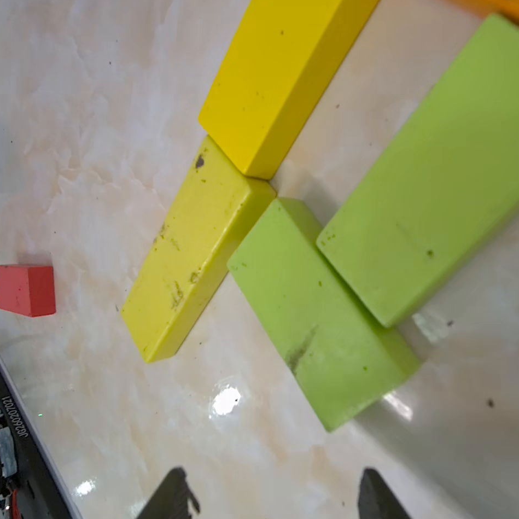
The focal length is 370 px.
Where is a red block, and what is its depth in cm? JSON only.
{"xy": [23, 282], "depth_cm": 23.5}
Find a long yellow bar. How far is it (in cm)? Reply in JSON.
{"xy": [220, 205], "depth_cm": 12.4}
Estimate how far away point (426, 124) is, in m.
0.08
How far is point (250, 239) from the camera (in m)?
0.12
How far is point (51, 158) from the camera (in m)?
0.23
